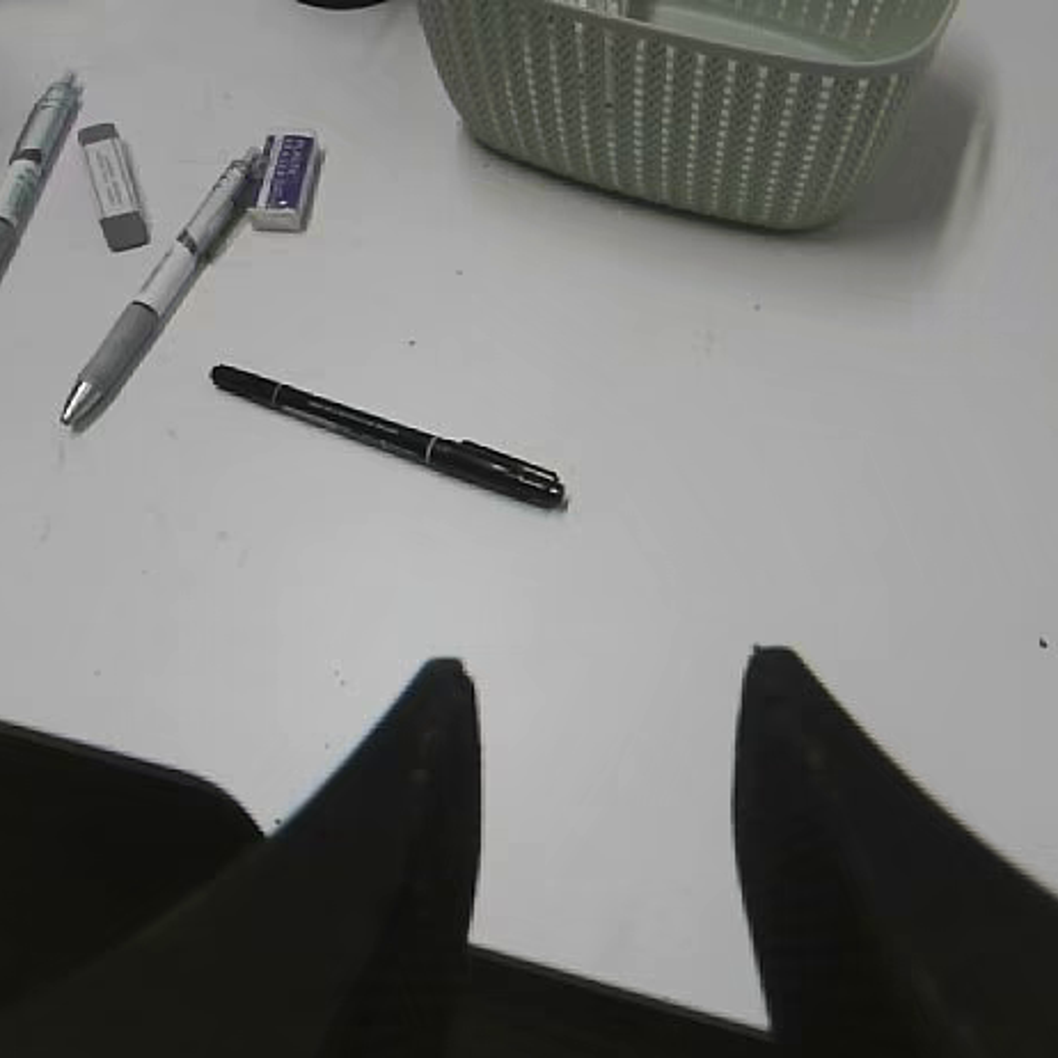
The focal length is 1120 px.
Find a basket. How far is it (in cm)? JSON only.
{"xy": [688, 104], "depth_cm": 39.6}
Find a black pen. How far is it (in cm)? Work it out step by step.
Pixel: (385, 438)
Opposite edges: (210, 372), (565, 496)
Size in pixels = sqrt((565 - 210)^2 + (496 - 372)^2) = 376 px
Physical size: about 13.8 cm
Depth = focal length * physical size / size in pixels = 1120 * 13.8 / 376 = 41.1 cm
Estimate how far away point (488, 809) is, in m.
0.326
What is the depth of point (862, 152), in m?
0.404
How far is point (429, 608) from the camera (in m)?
0.360
